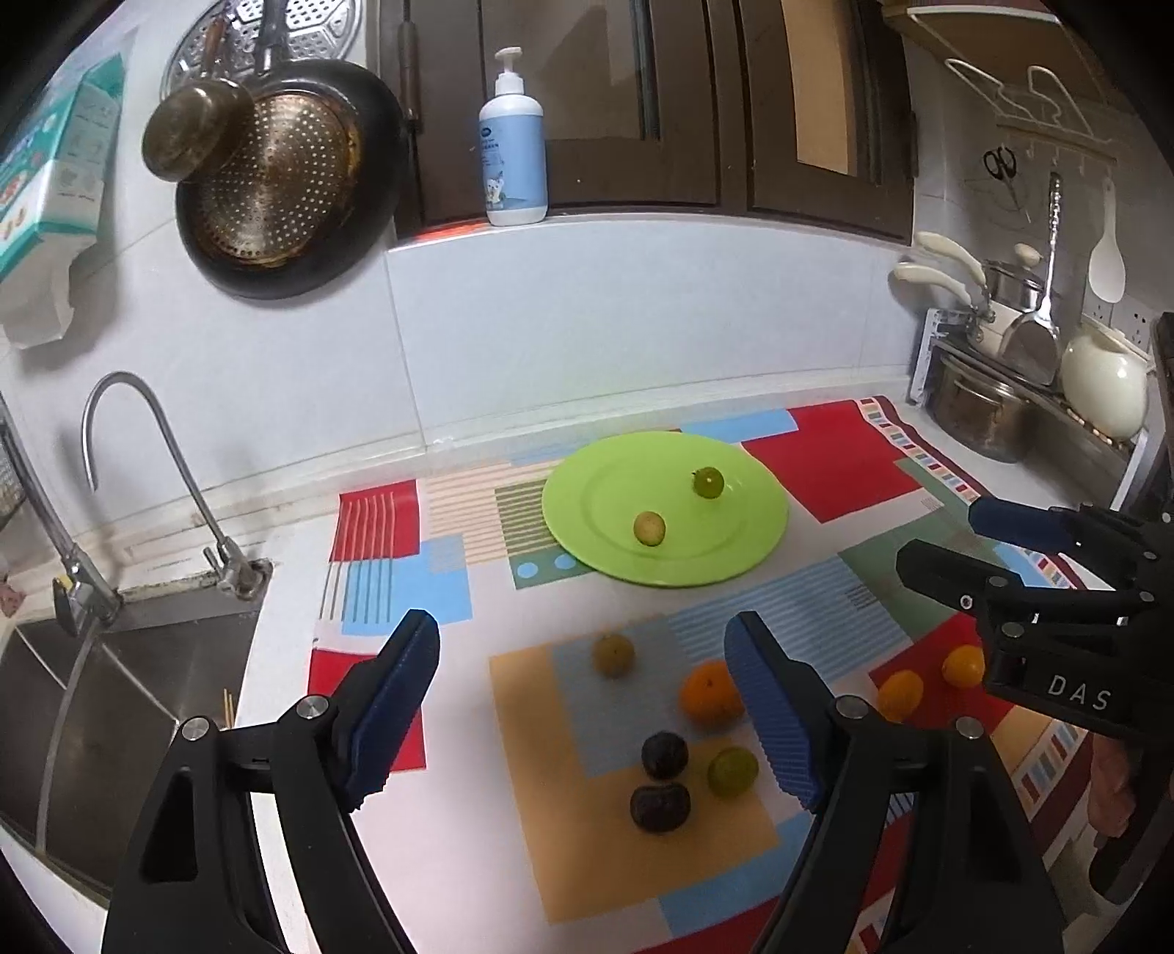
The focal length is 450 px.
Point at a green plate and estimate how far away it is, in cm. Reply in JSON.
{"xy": [593, 498], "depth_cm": 41.3}
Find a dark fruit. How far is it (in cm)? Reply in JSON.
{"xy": [666, 753], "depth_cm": 20.7}
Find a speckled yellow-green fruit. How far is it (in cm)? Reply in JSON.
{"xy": [731, 773], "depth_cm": 19.2}
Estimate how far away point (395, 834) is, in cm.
18.4
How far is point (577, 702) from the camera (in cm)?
25.9
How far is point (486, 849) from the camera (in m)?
0.182
